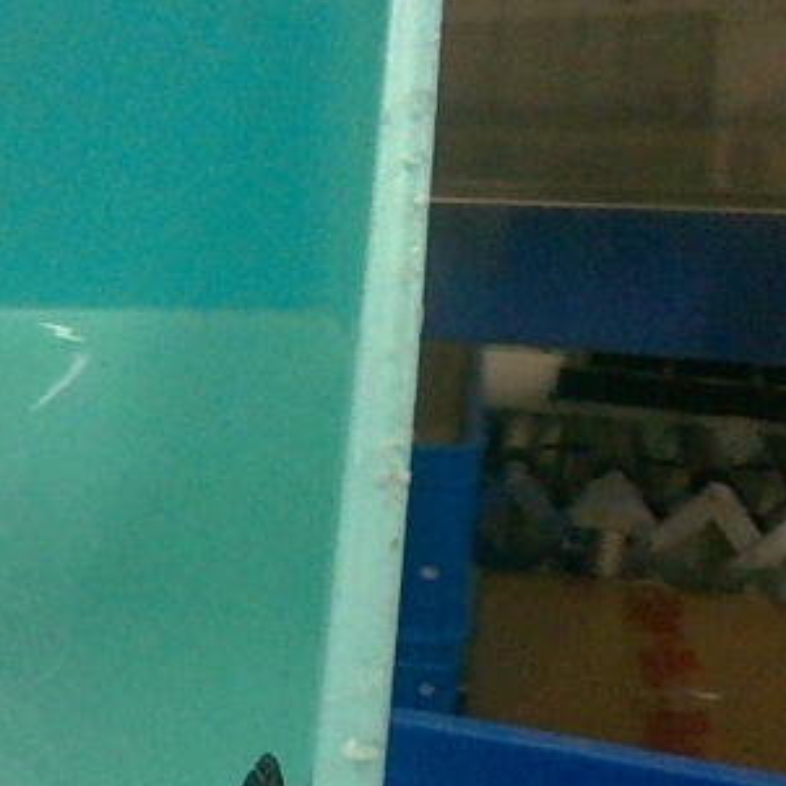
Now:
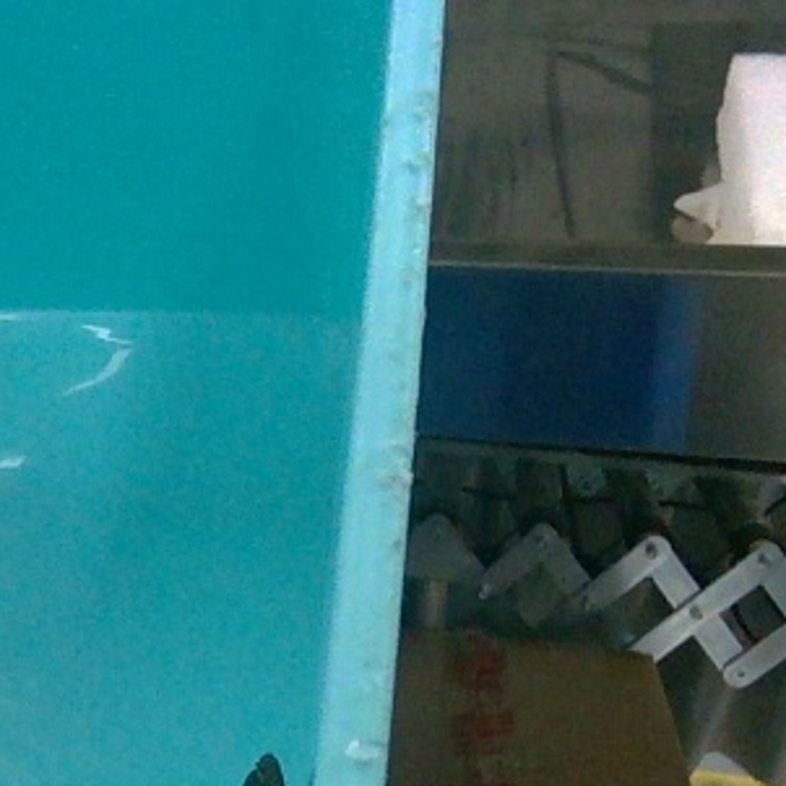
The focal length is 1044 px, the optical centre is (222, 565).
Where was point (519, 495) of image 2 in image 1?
[687, 457]
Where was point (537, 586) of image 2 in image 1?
[709, 542]
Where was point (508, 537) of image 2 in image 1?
[681, 494]
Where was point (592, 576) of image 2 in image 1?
[763, 533]
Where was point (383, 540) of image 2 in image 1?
moved
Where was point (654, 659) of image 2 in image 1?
out of view
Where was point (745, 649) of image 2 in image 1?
out of view
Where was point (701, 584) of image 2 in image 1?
out of view
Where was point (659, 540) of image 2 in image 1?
out of view
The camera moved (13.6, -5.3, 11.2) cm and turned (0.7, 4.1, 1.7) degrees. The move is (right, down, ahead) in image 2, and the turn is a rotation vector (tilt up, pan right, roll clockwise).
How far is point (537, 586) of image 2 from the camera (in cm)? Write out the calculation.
Same point in image 1: (709, 542)
Lens distortion: small
Corrected for the turn = (709, 542) rotated by (-0.7, -4.1, -1.7) degrees = (620, 542)
Shift in x = 620 - 537 = 83 px
Pixels from centre = 620 - 222 = 398 px
Depth = (focal length · move right - pixels from centre · move ahead) / shift = (1044 · 13.6 - 398 · 11.2) / 83 = (14198.4 - 4457.6) / 83 = 9740.8 / 83 = 117.4 cm
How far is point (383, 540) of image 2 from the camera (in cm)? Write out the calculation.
Same point in image 1: it moved, so can't triangulate
Depth by eye ≈ 7.7 cm
